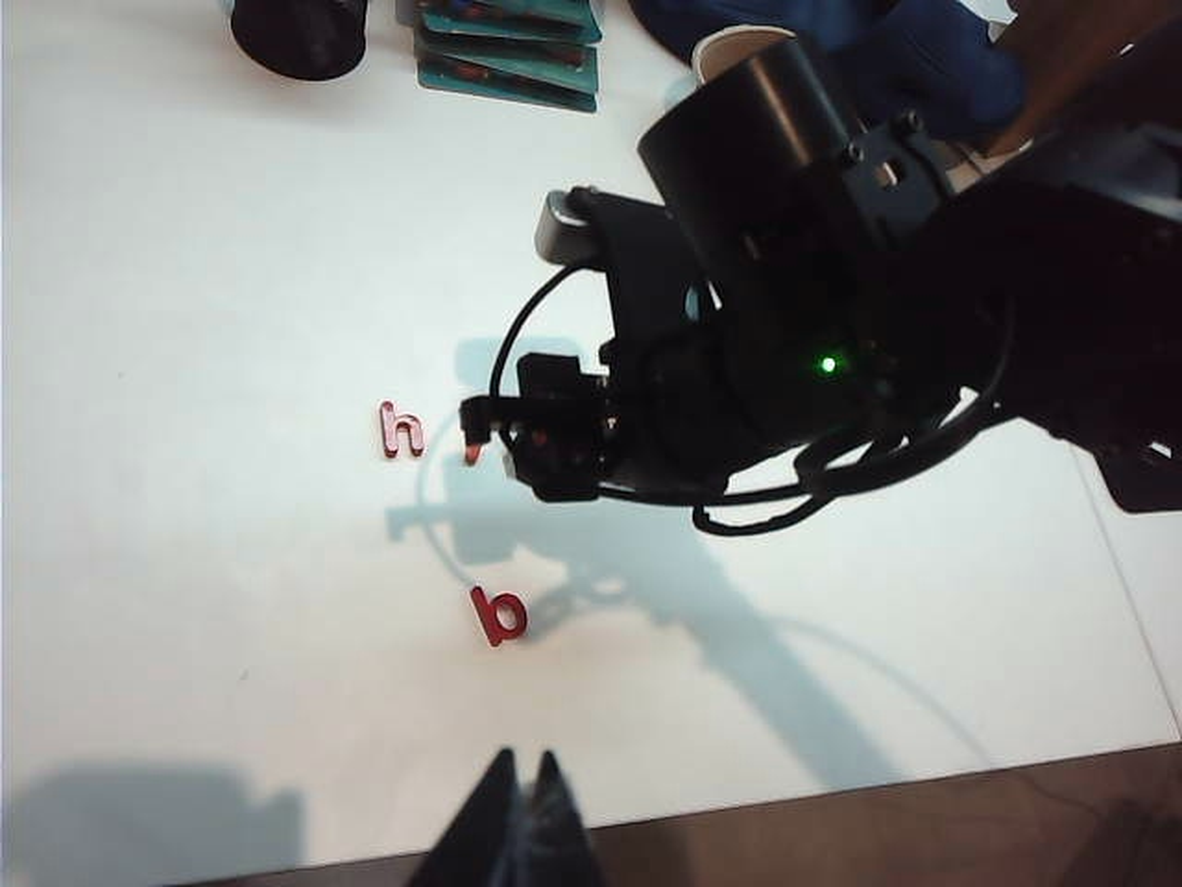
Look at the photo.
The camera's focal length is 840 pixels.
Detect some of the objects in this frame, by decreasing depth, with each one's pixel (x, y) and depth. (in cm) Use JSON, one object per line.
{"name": "blue fabric item", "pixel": [937, 60], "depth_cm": 64.1}
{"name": "teal card pack", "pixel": [540, 52], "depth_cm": 61.3}
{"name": "black cylindrical cup", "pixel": [301, 39], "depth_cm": 53.9}
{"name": "red plastic letter", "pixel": [488, 610], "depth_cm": 43.3}

